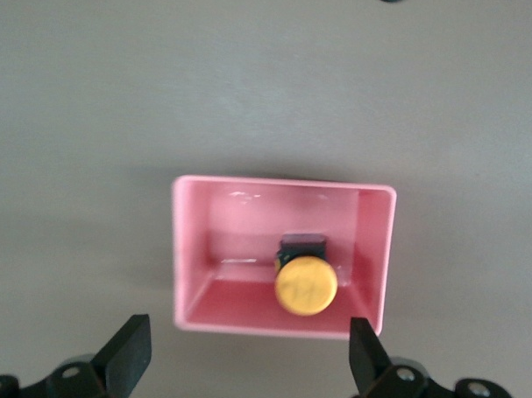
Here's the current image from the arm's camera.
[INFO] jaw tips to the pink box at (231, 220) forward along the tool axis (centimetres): 13.8
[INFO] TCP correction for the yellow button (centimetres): right 3.2, up 0.1
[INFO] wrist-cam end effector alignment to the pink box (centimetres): left 2.6, up 2.8
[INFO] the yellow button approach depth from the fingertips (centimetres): 5.7
